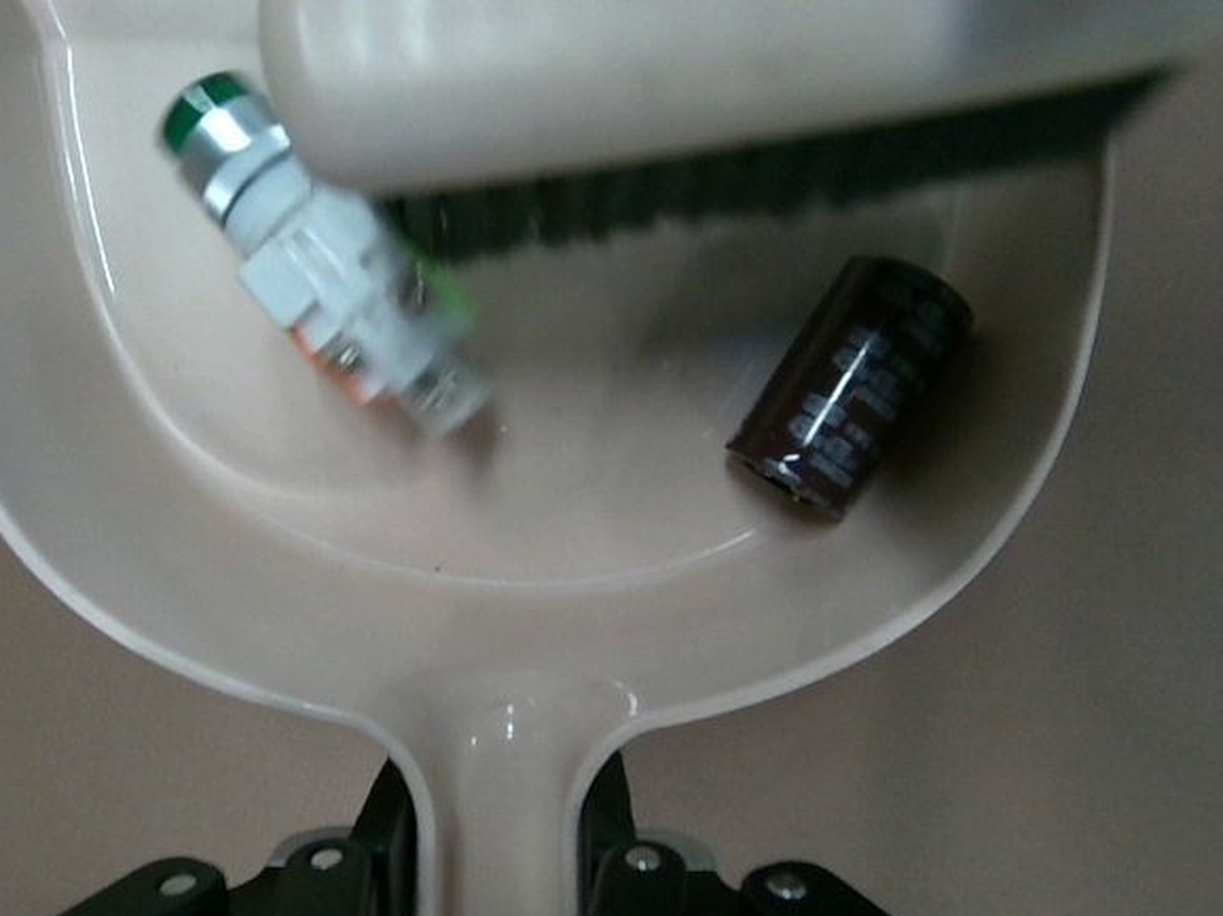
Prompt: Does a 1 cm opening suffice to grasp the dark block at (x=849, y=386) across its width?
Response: no

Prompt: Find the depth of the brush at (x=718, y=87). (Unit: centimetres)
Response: Roughly 12.8 cm.

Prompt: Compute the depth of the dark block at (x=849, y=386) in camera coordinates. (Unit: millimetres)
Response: Depth: 176 mm.

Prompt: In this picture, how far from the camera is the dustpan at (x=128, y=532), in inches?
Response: 6.4 in.

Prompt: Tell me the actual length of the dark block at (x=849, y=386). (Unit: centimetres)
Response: 5.5 cm end to end.

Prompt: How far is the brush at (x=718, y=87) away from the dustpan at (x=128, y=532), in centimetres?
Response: I get 13.6 cm.

